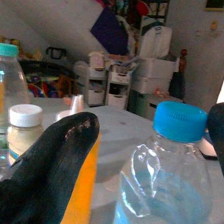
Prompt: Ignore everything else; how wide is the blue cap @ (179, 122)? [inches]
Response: Just about 1.1 in.

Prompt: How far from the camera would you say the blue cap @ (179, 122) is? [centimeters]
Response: Its depth is about 9.7 cm.

